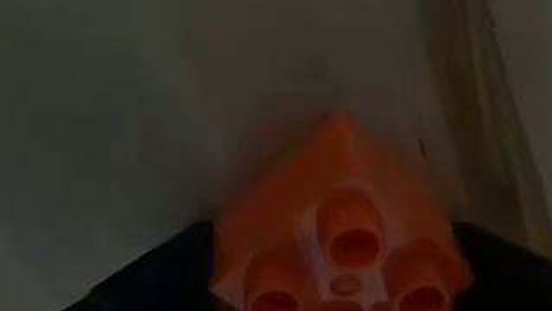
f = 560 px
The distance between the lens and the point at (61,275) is 10 cm.
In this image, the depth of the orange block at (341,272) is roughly 8 cm.
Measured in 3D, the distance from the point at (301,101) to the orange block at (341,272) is 3 cm.
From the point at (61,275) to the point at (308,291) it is 5 cm.
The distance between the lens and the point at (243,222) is 9 cm.
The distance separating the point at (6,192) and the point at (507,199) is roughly 9 cm.
